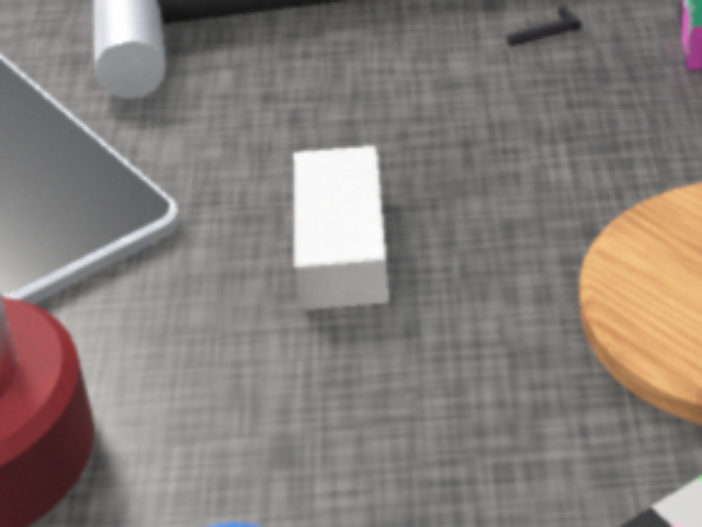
What's the z-distance of pixel (146, 207) from the camera? (Unit: centimeters) No need to be exact. Format: JSON
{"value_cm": 56}
What's the z-distance of pixel (18, 244) from the camera? (Unit: centimeters) No need to be exact. Format: JSON
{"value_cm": 55}
What's the z-distance of pixel (333, 132) from the camera? (Unit: centimeters) No need to be exact. Format: JSON
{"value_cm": 60}
